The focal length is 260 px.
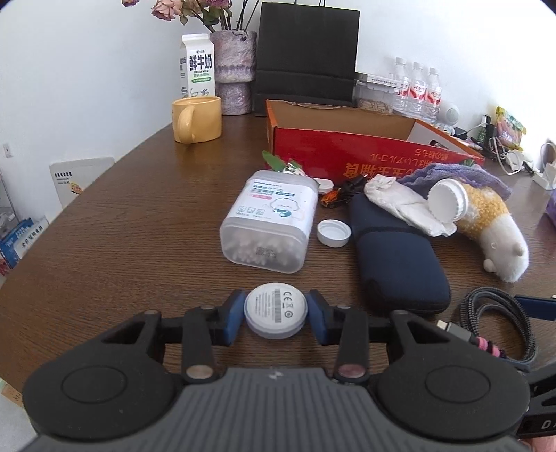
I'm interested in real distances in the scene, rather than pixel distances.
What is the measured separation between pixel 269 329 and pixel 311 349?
2.8 cm

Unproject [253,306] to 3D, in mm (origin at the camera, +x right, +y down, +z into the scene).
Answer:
(-15, 47, 157)

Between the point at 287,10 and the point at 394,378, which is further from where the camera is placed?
the point at 287,10

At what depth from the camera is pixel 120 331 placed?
0.08 metres

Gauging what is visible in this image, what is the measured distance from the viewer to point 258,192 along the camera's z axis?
0.20 metres

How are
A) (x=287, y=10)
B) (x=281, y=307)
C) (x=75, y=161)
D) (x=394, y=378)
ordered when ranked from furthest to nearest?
(x=75, y=161), (x=287, y=10), (x=281, y=307), (x=394, y=378)

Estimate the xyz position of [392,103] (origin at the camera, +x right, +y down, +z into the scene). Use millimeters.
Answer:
(314, -349, 590)

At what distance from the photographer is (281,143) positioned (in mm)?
275

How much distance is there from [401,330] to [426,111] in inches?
32.21

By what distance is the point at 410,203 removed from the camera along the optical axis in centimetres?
22.0

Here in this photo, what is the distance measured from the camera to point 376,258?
0.18m

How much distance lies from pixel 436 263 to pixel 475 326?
61 millimetres

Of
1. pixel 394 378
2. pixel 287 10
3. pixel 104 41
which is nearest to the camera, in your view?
pixel 394 378

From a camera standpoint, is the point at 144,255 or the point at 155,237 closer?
the point at 144,255

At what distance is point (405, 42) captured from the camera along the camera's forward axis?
1.836 ft

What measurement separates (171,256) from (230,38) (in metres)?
0.58

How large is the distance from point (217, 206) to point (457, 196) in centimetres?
23.2

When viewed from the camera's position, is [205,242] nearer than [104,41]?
Yes

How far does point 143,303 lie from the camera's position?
163 mm

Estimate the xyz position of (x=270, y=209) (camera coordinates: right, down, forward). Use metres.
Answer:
(-0.004, -0.016, 0.187)

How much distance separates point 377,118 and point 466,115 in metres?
0.54

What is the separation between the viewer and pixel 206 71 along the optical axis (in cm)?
52.9

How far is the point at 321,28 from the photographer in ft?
1.62
